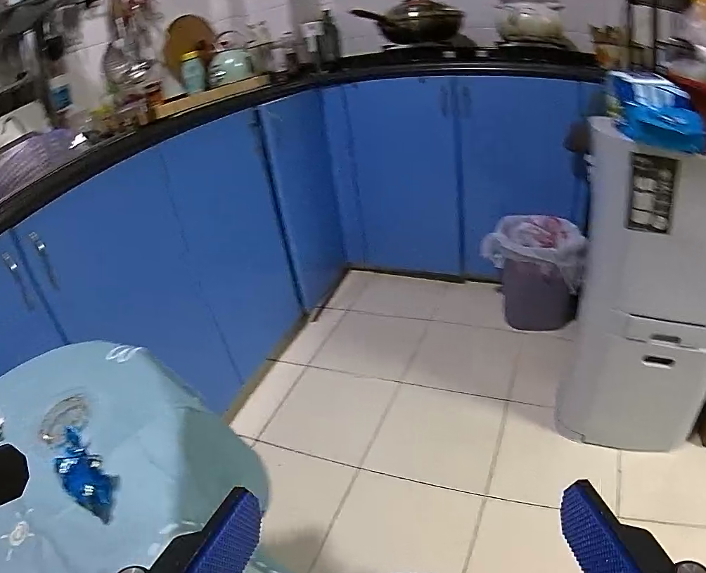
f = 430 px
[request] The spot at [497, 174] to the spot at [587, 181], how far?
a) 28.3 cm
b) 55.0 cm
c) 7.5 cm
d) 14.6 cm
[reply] a
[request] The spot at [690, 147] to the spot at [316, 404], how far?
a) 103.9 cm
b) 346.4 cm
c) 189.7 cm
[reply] a
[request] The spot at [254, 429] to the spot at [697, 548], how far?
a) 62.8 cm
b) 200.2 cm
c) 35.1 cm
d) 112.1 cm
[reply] d
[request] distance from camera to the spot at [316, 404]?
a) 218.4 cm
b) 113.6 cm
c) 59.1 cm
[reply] b
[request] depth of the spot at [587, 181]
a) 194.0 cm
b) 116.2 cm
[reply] b
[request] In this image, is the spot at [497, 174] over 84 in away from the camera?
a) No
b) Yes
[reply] a
